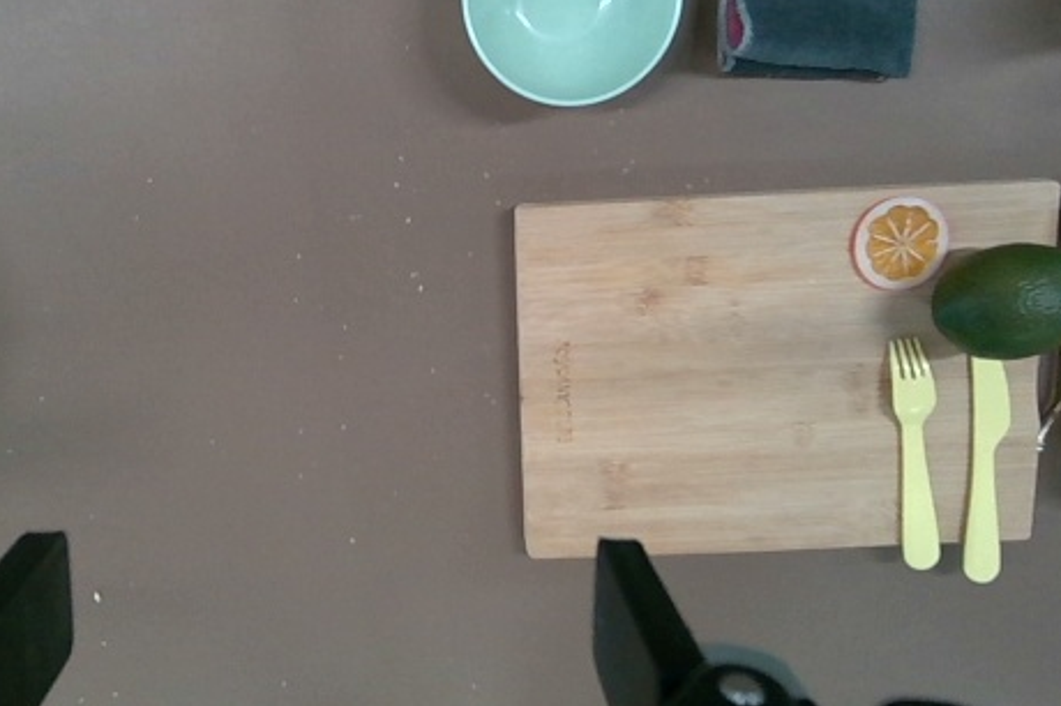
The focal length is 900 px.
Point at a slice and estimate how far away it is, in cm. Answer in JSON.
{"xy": [898, 243], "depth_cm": 54.1}
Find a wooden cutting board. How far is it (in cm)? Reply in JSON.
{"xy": [704, 335], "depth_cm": 56.1}
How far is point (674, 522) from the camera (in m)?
0.586
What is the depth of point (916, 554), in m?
0.575
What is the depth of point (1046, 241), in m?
0.539
